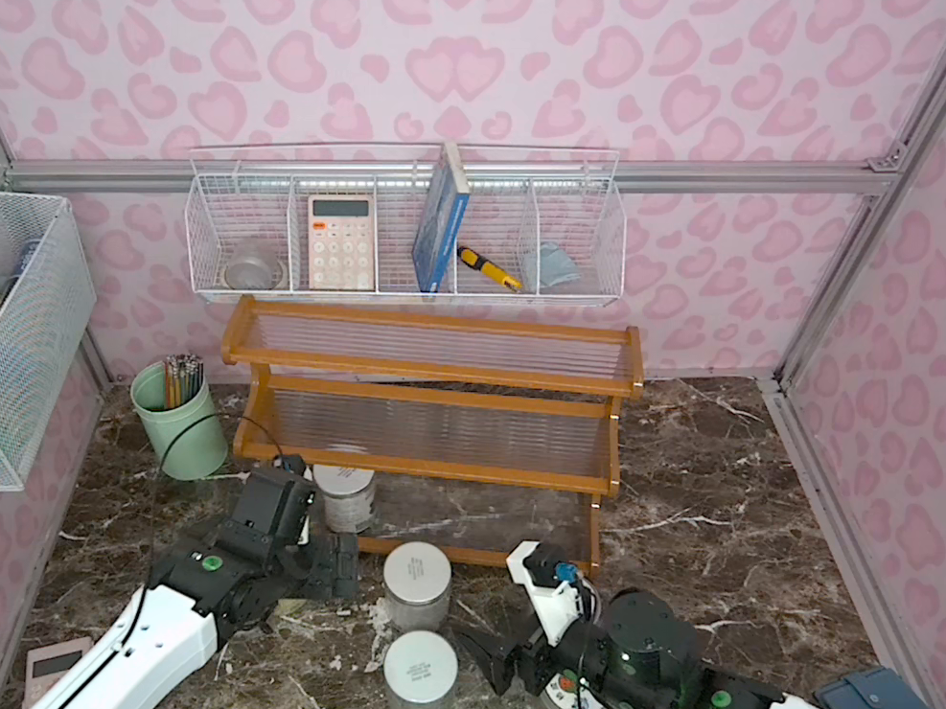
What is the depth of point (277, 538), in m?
0.614
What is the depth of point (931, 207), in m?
0.933
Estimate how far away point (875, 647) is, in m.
0.925
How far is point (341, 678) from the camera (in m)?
0.901
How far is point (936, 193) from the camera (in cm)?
92.8
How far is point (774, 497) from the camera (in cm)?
107.4
